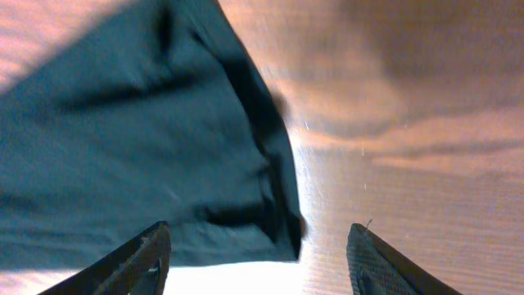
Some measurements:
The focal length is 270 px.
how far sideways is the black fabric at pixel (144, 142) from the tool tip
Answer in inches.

Left: 3.3 inches.

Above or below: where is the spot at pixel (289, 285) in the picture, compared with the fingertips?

Below.

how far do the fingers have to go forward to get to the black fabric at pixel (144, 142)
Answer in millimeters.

103 millimeters.

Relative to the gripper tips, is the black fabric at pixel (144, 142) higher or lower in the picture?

Higher.

